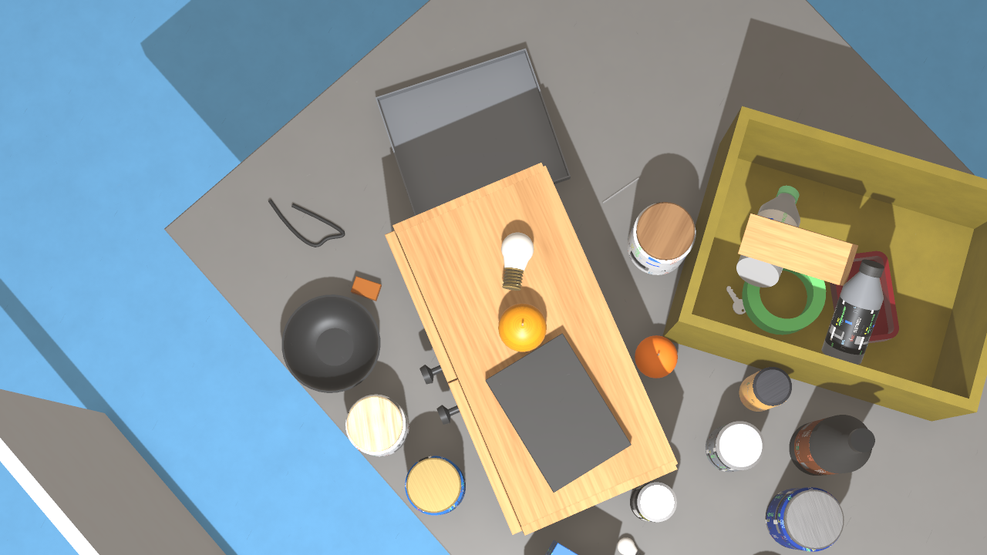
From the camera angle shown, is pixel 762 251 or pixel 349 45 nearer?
pixel 762 251

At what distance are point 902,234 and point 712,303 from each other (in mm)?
295

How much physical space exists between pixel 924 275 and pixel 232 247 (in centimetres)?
100.0

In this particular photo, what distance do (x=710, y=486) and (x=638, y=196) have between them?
42.9cm

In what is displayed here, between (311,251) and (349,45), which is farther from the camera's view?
(349,45)

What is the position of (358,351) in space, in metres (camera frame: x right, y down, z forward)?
(-0.193, 0.107, 2.276)

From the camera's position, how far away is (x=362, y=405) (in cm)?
216.4

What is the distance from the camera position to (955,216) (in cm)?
225.9

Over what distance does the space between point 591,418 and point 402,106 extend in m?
0.581

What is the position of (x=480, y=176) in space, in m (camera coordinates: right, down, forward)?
(-0.019, -0.148, 2.314)

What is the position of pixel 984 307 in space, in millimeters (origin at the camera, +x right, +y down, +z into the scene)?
(652, 40, 2108)

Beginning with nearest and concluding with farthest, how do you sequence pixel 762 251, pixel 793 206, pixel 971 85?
pixel 762 251, pixel 793 206, pixel 971 85

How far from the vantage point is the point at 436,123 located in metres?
2.325

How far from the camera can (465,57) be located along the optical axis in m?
2.343

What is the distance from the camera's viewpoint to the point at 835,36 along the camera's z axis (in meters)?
2.343

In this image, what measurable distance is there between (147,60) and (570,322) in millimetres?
1387

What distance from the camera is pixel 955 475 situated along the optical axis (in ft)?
7.382

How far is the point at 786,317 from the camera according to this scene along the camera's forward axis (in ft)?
7.483

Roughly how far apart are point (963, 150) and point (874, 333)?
94.5 centimetres

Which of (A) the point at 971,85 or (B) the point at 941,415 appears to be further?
(A) the point at 971,85

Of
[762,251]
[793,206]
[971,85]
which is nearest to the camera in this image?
[762,251]

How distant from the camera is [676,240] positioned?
85.22 inches

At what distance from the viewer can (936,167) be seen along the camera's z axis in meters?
2.090
